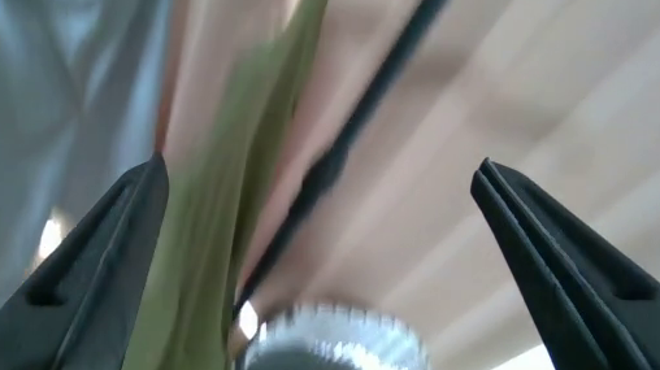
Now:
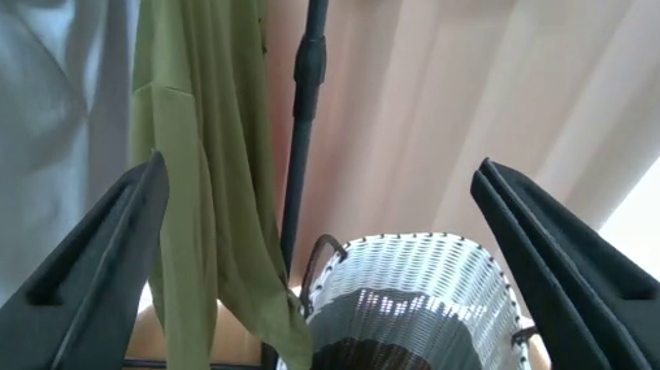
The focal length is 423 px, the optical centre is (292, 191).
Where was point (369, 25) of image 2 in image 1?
[399, 107]
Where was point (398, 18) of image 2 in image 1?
[429, 112]
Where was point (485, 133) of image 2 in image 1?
[467, 233]
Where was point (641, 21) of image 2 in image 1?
[645, 195]
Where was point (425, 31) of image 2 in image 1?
[449, 132]
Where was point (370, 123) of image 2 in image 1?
[365, 189]
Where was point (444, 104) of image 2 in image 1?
[440, 198]
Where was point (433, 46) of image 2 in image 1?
[451, 146]
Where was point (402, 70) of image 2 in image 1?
[413, 156]
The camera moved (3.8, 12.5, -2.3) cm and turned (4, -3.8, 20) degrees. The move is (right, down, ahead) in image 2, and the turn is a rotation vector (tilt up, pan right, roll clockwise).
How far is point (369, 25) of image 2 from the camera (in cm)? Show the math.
In image 1: (399, 107)
Lens distortion: small
Without the rotation = (399, 107) rotated by (-4, 3.8, -20) degrees = (397, 99)
Parallax in y = 99 - 25 = 74 px
Pixels from centre = 99 - 191 = -92 px
Depth = (focal length * move down - pixels from centre * move ahead) / parallax = (423 * 12.5 - (-92) * (-2.3)) / 74 = (5287.5 - 211.6) / 74 = 5075.9 / 74 = 68.6 cm
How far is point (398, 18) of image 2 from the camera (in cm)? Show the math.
In image 1: (429, 112)
Lens distortion: small
Without the rotation = (429, 112) rotated by (-4, 3.8, -20) degrees = (427, 93)
Parallax in y = 93 - 18 = 75 px
Pixels from centre = 93 - 191 = -98 px
Depth = (focal length * move down - pixels from centre * move ahead) / parallax = (423 * 12.5 - (-98) * (-2.3)) / 75 = (5287.5 - 225.4) / 75 = 5062.1 / 75 = 67.5 cm
